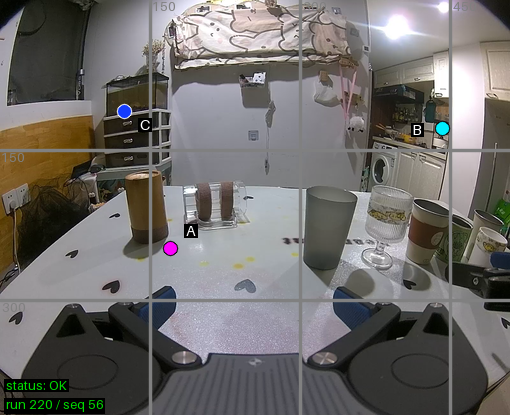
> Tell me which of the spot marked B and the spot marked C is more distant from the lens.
the spot marked B
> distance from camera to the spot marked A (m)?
approx. 0.399 metres
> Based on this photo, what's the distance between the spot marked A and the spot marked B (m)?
approx. 2.870 metres
